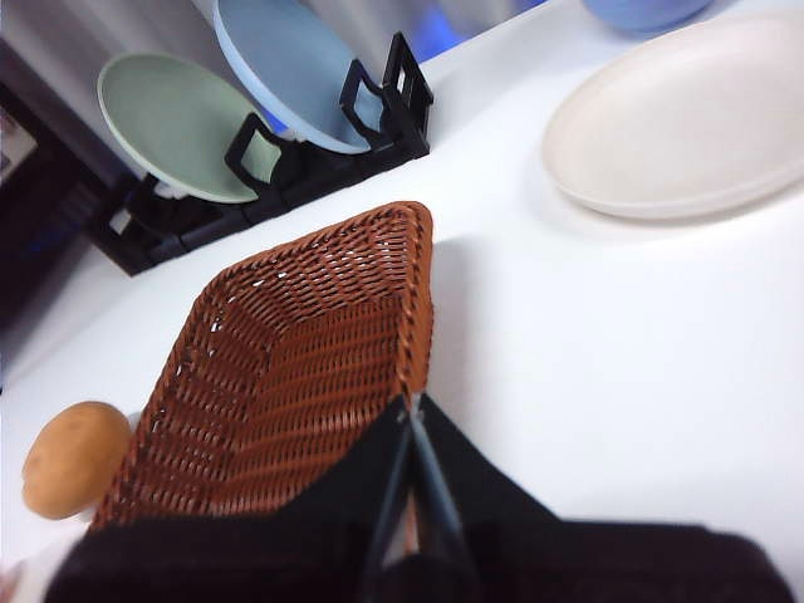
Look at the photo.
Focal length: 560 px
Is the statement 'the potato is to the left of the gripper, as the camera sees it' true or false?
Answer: true
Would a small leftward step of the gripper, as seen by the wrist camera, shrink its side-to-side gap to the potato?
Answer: yes
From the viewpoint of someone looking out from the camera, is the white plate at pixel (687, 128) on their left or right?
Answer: right
